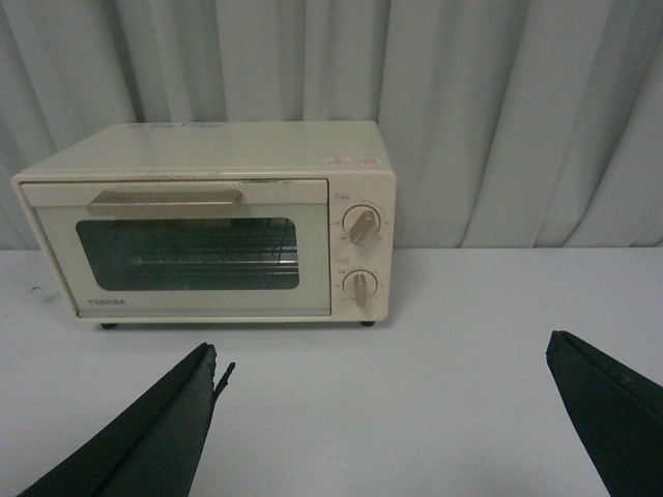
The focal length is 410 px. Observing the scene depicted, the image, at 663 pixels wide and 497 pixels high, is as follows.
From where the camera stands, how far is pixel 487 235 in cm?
57.4

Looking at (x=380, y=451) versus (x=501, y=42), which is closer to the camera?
(x=380, y=451)

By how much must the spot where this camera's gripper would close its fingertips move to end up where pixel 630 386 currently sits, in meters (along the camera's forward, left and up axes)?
(-0.024, -0.048, -0.002)

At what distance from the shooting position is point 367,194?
357 mm

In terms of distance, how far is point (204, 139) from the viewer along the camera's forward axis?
17.65 inches

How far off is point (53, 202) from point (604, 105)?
24.01 inches

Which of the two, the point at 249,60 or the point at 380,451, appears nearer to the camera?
the point at 380,451

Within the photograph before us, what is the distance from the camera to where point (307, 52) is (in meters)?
0.444

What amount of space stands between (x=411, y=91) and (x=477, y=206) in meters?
0.183

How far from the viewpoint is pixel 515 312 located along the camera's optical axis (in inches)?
20.29

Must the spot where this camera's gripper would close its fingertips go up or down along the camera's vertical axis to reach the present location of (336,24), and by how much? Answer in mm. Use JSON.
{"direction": "up", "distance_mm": 265}

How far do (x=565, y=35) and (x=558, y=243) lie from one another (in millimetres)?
291

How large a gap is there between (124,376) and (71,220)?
16.6 centimetres

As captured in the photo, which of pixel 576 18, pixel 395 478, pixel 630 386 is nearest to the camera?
pixel 630 386

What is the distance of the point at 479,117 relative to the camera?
1.624ft

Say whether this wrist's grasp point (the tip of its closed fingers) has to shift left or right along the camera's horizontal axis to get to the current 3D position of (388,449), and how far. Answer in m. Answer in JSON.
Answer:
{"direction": "right", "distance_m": 0.040}

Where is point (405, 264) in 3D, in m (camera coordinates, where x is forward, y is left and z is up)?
(0.604, -0.107, -0.016)

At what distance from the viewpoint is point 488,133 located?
0.508 m

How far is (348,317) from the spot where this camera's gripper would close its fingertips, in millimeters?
346

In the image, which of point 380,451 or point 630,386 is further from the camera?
point 380,451

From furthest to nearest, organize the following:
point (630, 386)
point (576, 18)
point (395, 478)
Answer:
point (576, 18)
point (395, 478)
point (630, 386)

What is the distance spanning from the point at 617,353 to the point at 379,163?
0.338 m

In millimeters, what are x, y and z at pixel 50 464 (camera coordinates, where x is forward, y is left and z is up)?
(337, 232, -174)

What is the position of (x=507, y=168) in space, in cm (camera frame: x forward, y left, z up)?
(52.2, -22.2, 10.9)

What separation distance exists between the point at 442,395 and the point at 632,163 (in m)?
0.396

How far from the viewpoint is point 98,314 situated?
0.447 metres

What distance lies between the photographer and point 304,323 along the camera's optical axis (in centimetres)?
49.0
